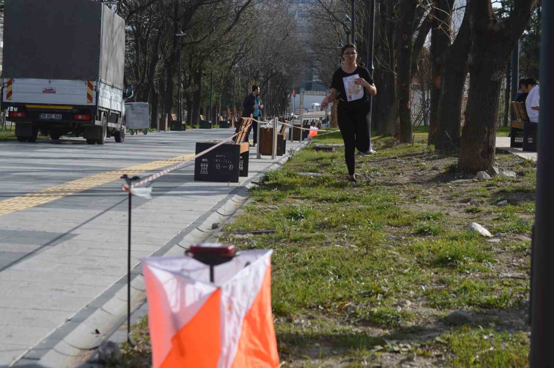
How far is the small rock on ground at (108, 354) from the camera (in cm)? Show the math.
Edge pixels: (108, 341), (108, 364)
True size ~ 10.9 cm
Size in the image = 364 - 341 = 23 px
Focal length ~ 760 px
Depth = focal length * true size / size in the image = 760 * 10.9 / 23 = 360.2 cm
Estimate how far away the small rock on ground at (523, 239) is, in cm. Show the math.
Edge pixels: (514, 236), (531, 240)
True size ~ 15.7 cm
Size in the image = sqrt((531 - 514)**2 + (240 - 236)**2) = 17 px
Depth = focal length * true size / size in the image = 760 * 15.7 / 17 = 701.9 cm
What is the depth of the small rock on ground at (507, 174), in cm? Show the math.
Edge pixels: (498, 174), (516, 174)
True size ~ 30.0 cm
Size in the image = 516 - 498 = 18 px
Depth = focal length * true size / size in the image = 760 * 30.0 / 18 = 1266.7 cm
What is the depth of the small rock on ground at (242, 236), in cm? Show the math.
Edge pixels: (232, 236), (253, 236)
True size ~ 18.6 cm
Size in the image = 253 - 232 = 21 px
Depth = focal length * true size / size in the image = 760 * 18.6 / 21 = 673.1 cm
